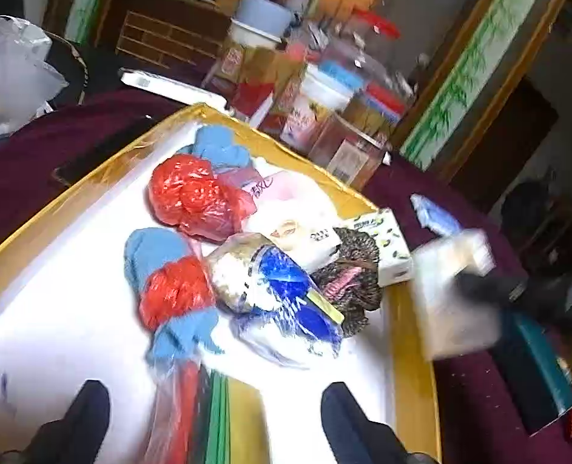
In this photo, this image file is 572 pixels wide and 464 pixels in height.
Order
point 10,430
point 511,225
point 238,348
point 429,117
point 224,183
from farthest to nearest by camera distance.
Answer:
point 511,225 > point 429,117 > point 224,183 > point 238,348 > point 10,430

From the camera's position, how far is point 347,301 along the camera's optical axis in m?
0.249

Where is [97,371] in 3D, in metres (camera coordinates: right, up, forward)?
(-0.081, -0.060, 0.139)

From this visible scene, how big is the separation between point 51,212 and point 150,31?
1.313 metres

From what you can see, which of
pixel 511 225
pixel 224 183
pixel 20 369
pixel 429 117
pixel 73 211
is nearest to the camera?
pixel 20 369

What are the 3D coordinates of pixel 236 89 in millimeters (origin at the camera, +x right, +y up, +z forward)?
(-57, 184, 452)

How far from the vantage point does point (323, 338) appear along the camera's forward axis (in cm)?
20.4

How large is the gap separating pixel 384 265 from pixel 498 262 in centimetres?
54.0

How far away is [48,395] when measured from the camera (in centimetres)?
11.7

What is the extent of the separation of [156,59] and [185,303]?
132.4cm

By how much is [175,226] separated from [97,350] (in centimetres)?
10.3

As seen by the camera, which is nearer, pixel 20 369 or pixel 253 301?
pixel 20 369

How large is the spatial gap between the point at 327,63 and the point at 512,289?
45.5 cm

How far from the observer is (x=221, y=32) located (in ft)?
3.816

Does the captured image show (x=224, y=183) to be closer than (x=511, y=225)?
Yes

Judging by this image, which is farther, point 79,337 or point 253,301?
point 253,301

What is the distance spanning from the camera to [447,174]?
55.71 inches

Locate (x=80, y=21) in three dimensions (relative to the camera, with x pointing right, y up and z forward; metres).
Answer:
(-0.809, 0.952, 1.240)

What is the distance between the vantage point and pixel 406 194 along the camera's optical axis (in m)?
0.626

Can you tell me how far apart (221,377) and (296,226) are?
12.7cm

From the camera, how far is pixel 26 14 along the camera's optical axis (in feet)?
3.495

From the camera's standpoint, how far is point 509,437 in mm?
281

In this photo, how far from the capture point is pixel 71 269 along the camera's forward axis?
0.551 feet
